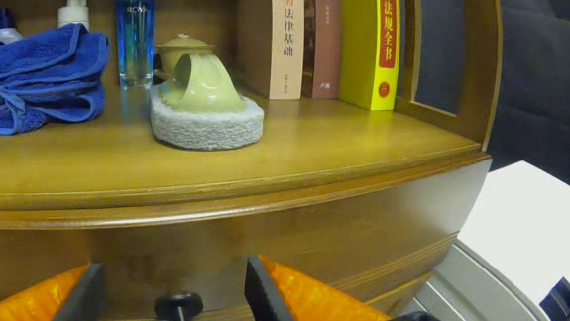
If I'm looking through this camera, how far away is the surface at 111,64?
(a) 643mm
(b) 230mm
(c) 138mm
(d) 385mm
d
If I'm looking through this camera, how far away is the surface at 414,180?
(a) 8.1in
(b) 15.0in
a
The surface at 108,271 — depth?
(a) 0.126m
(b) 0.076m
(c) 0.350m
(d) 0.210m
a
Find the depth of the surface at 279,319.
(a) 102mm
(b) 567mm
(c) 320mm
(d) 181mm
a
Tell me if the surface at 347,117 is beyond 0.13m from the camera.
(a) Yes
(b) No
a
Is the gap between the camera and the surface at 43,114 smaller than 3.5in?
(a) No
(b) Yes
a
